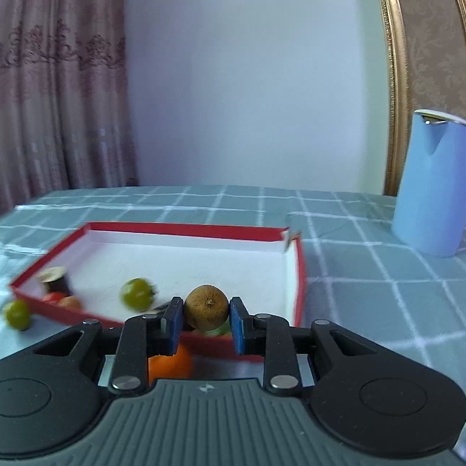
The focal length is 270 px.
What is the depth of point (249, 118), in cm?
104.8
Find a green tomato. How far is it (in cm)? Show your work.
Position in the image: (137, 294)
Edges: (126, 282), (150, 306)
Span in the image = √((150 - 126)² + (306 - 282)²) = 34 px
Actual span ≈ 3.4 cm
Distance = focal length · actual span / span in the image = 270 · 3.4 / 34 = 27.0 cm
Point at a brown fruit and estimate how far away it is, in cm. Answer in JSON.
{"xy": [205, 304], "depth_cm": 12.8}
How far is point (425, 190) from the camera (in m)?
0.319
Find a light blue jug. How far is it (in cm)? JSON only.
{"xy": [433, 200], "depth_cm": 30.9}
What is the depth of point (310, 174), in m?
1.029
